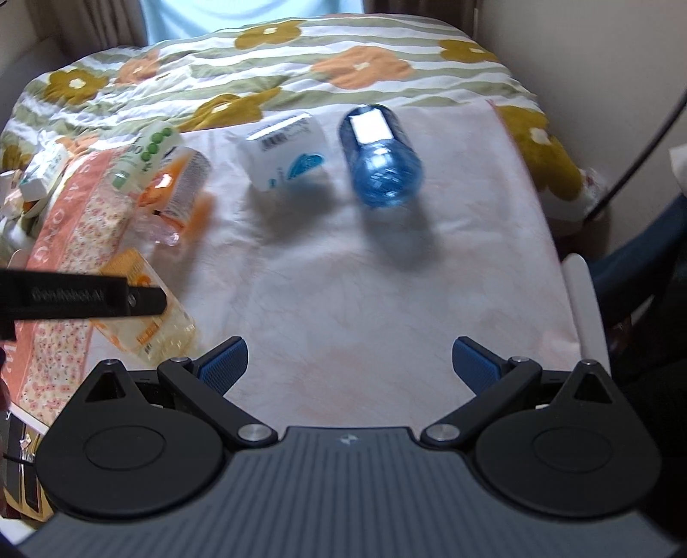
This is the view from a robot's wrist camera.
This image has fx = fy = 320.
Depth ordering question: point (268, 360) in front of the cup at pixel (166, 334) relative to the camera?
No
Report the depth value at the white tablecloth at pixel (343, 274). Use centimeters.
26.3 cm
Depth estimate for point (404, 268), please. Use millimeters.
263 mm
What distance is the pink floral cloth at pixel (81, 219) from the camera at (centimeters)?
31.4 cm
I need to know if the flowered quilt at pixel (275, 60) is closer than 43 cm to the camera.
No
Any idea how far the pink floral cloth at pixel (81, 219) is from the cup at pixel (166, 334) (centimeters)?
28.8 cm
